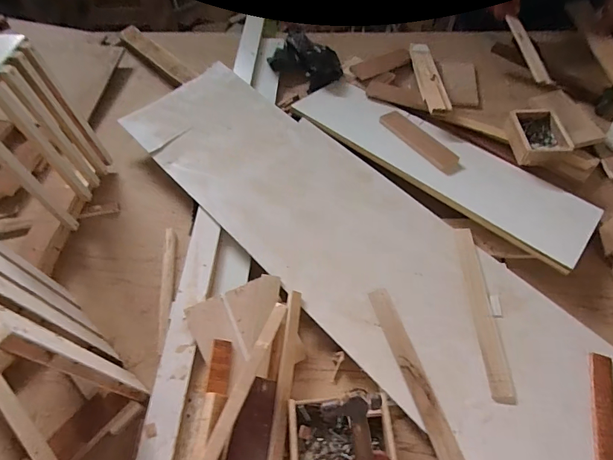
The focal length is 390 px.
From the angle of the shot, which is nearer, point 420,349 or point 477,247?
point 420,349

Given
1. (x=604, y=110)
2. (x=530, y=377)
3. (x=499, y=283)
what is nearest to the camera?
(x=530, y=377)

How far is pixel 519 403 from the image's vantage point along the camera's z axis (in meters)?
0.588

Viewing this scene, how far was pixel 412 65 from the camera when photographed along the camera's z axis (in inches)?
39.88

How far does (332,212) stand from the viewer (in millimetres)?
752

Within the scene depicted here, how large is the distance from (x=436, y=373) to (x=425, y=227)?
0.261 m

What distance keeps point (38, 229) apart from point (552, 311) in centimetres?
92.5

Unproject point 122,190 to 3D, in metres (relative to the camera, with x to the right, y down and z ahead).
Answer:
(-0.397, -0.085, 0.835)

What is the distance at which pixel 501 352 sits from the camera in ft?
2.039

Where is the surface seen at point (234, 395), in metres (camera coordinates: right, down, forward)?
(-0.102, 0.234, 0.548)

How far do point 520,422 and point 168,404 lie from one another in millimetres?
530

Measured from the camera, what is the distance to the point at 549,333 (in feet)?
2.059

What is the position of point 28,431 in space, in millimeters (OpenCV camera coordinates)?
(-402, 291, 558)

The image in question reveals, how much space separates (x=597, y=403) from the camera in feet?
1.907

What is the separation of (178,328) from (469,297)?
1.636 feet

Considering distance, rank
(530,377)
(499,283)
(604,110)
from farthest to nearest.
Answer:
1. (604,110)
2. (499,283)
3. (530,377)

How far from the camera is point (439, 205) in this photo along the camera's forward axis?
0.755 m

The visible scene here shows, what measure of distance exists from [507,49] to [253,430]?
1048 mm

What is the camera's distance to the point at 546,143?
32.26 inches

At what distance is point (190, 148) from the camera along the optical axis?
850 millimetres

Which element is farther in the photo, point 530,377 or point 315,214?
point 315,214

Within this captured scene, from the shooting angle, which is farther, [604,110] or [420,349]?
[604,110]

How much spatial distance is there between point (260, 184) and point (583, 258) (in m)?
0.601
